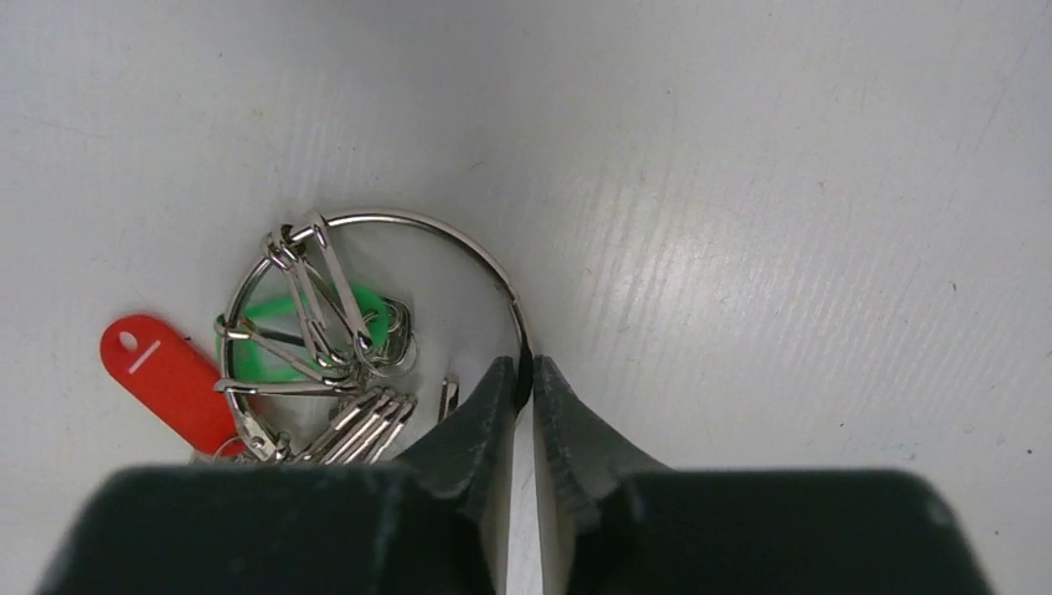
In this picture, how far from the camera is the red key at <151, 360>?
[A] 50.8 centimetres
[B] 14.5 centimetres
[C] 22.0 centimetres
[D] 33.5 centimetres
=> B
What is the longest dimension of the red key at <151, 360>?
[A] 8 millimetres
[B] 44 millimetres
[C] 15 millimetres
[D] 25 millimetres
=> B
